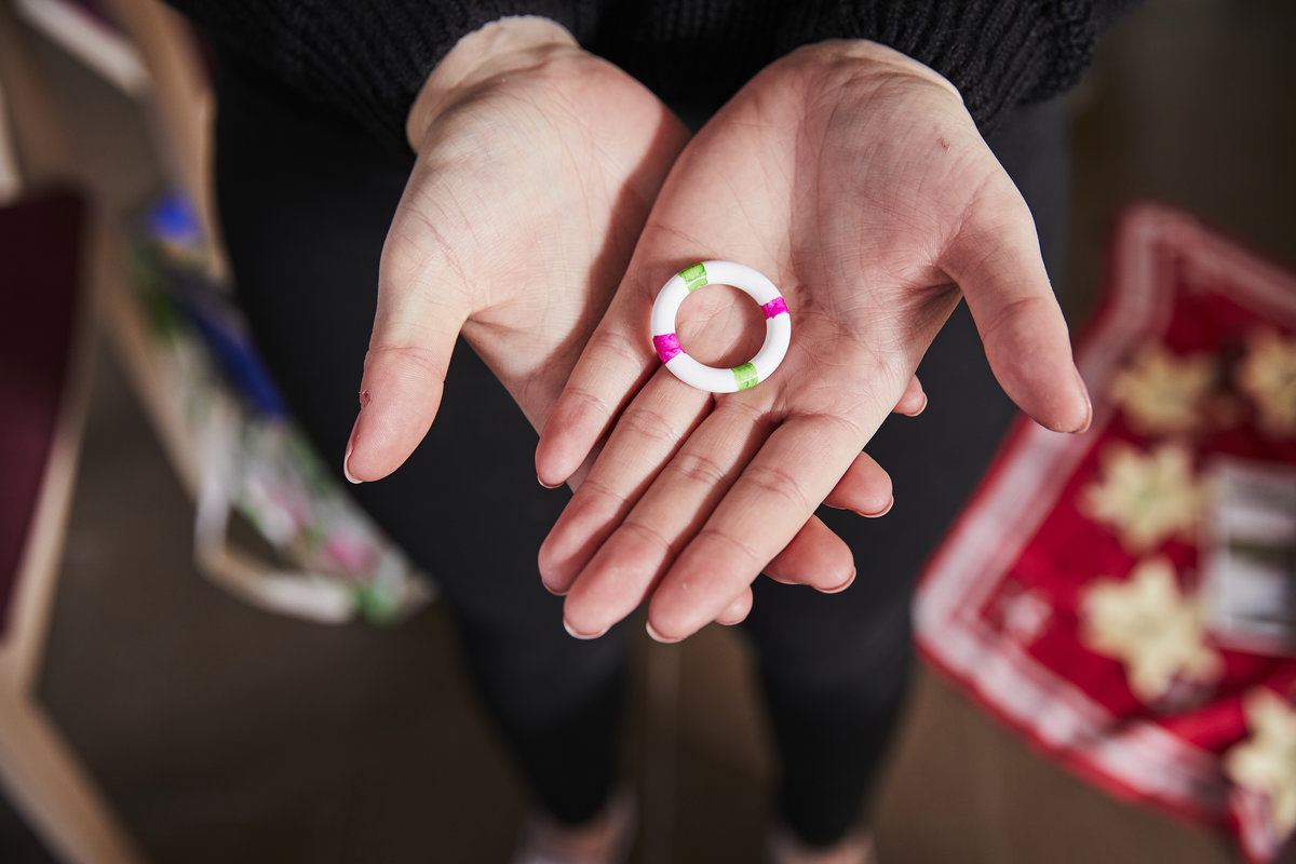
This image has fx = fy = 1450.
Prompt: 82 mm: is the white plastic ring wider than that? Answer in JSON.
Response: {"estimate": false}

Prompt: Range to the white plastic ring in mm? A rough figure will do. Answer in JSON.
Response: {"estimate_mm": 386}

